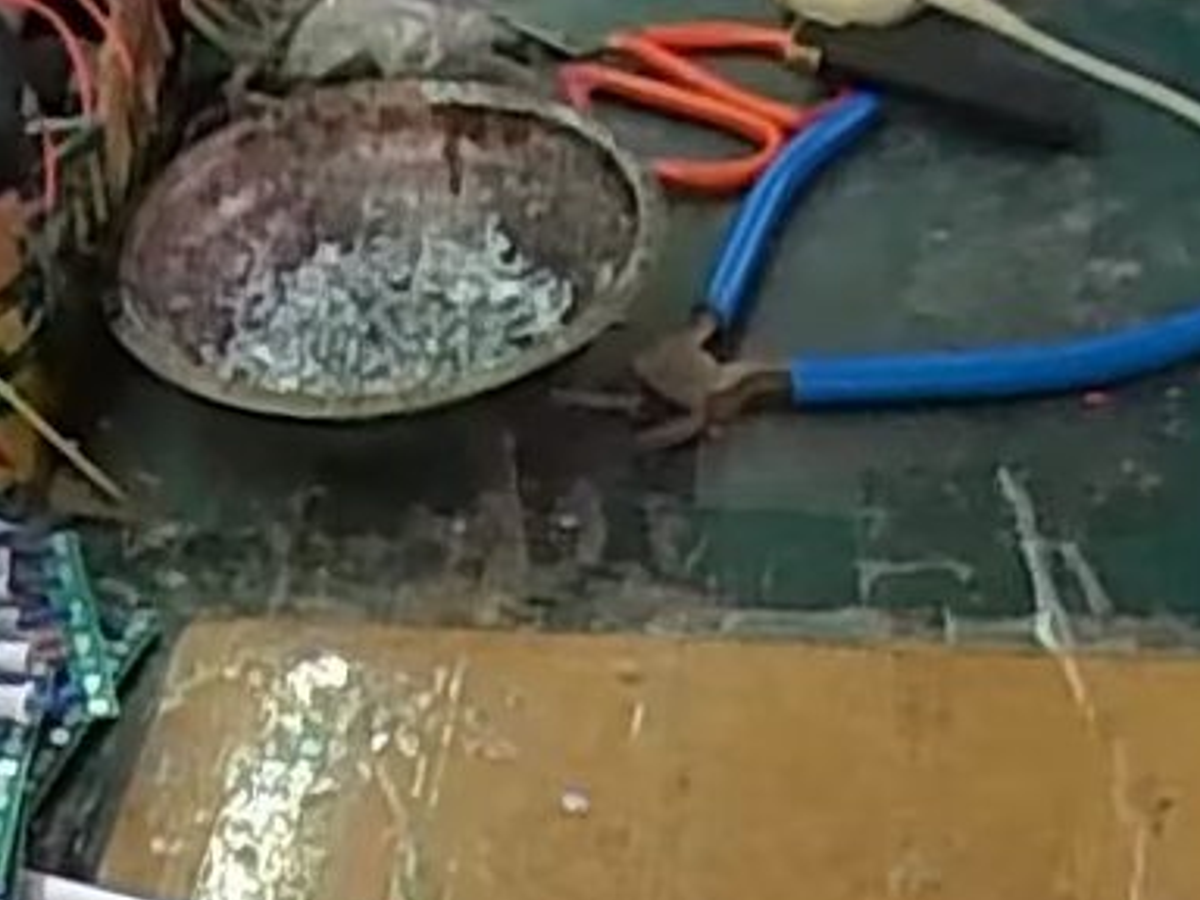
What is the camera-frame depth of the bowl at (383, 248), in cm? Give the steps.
Opposite edges: (115, 248), (655, 248)
True size across the line of sight: about 12.7 cm
Size in pixels = 655 - 115 = 540 px
Focal length: about 2060 px
Depth = focal length * true size / size in pixels = 2060 * 12.7 / 540 = 48.4 cm
